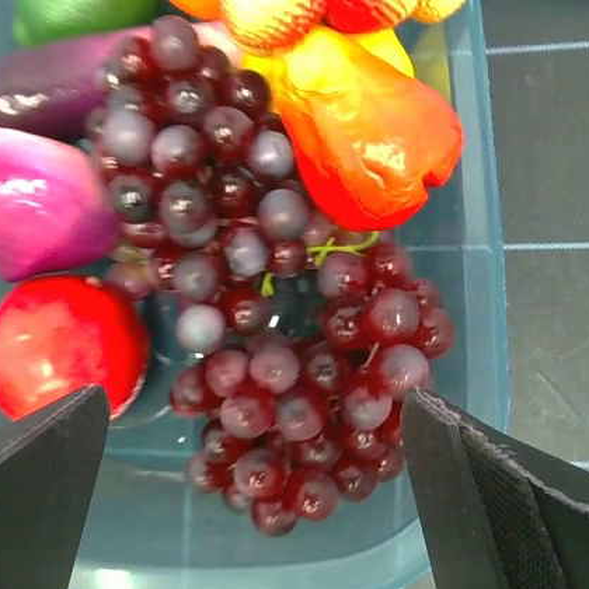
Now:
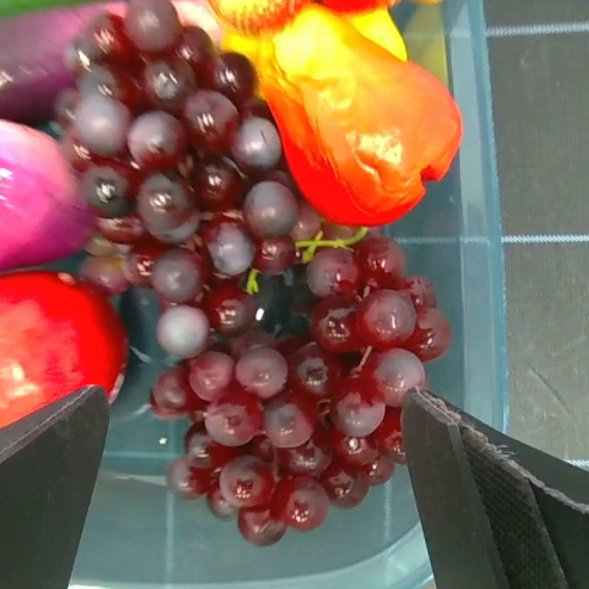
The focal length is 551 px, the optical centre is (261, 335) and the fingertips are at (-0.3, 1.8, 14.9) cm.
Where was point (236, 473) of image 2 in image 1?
[249, 464]
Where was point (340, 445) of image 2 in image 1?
[349, 439]
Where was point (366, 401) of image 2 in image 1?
[373, 396]
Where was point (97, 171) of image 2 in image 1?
[123, 180]
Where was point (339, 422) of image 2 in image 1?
[347, 416]
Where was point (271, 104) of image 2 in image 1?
[284, 118]
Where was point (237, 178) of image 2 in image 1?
[252, 186]
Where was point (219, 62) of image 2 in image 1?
[236, 80]
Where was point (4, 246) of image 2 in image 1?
[37, 250]
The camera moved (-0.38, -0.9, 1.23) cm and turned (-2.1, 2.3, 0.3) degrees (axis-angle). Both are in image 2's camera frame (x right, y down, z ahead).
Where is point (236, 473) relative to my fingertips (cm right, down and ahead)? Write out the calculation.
Same point in image 1: (249, 464)
Lens distortion: small
Corrected for the turn = (249, 464) rotated by (2.1, -2.3, -0.3) degrees = (228, 443)
Disparity in y = 443 - 473 = -30 px
Pixels from centre = 443 - 335 = 108 px
Depth = (focal length · move down - pixels from centre · move ahead) / disparity = (551 · (-0.9) - 108 · 1.23) / (-30) = (-495.9 - 132.84) / (-30) = -628.74 / (-30) = 21.0 cm
Right of the camera = (x - centre x) · depth / focal length = (236 - 261) · 21.0 / 551 = -1.0 cm
Down from the camera = (y - centre y) · depth / focal length = (473 - 335) · 21.0 / 551 = 5.3 cm
Offset = (right, down, depth) - fingertips = (-1.0, 5.3, 21.0) - (-0.3, 1.8, 14.9) = (-0.7, 3.5, 6.1) cm
Would the fingertips close on that exact spot? no
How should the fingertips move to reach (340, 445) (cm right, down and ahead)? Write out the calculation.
Same point in image 1: (349, 439)
Lens distortion: small
Corrected for the turn = (349, 439) rotated by (2.1, -2.3, -0.3) degrees = (326, 417)
Disparity in y = 417 - 445 = -28 px
Pixels from centre = 417 - 335 = 82 px
Depth = (focal length · move down - pixels from centre · move ahead) / disparity = (551 · (-0.9) - 82 · 1.23) / (-28) = (-495.9 - 100.86) / (-28) = -596.76 / (-28) = 21.3 cm
Right of the camera = (x - centre x) · depth / focal length = (340 - 261) · 21.3 / 551 = 3.1 cm
Down from the camera = (y - centre y) · depth / focal length = (445 - 335) · 21.3 / 551 = 4.3 cm
Offset = (right, down, depth) - fingertips = (3.1, 4.3, 21.3) - (-0.3, 1.8, 14.9) = (3.4, 2.5, 6.4) cm
Would the fingertips close on that exact spot? no
